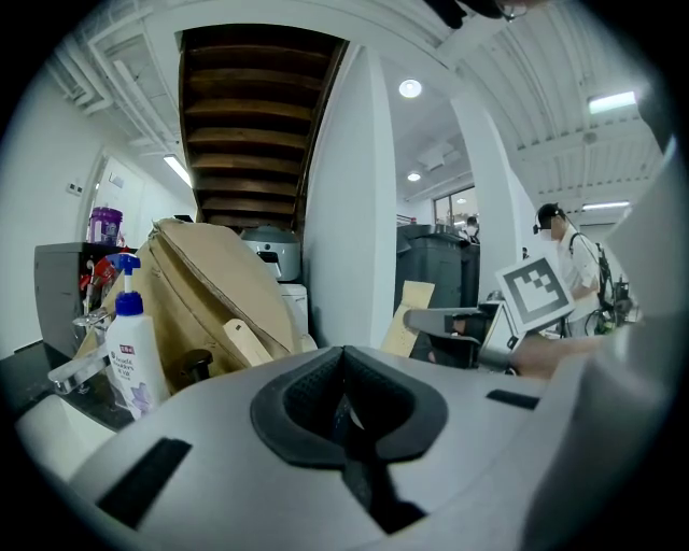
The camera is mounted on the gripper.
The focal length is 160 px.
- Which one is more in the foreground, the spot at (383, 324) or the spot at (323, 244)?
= spot at (383, 324)
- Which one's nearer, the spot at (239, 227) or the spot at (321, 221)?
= spot at (321, 221)
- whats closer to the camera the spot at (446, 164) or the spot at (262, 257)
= spot at (262, 257)
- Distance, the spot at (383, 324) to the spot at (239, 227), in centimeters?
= 216
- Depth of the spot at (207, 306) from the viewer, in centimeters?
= 18
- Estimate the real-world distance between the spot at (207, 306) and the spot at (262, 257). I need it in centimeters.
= 102
